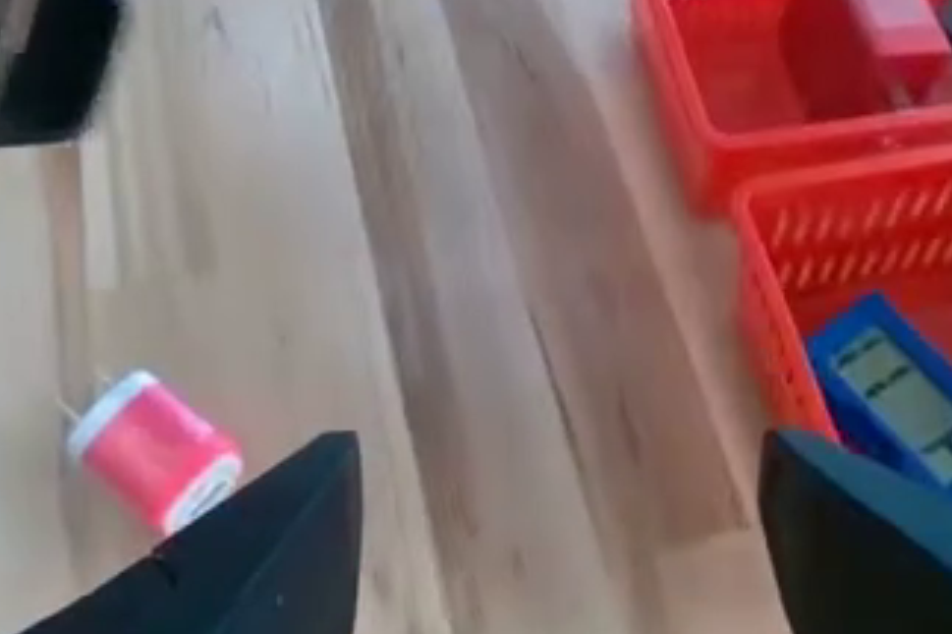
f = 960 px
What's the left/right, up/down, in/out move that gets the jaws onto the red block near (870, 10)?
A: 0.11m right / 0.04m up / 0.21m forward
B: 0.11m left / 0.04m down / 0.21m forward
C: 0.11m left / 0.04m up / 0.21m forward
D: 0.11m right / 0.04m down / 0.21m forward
A: 0.11m right / 0.04m up / 0.21m forward
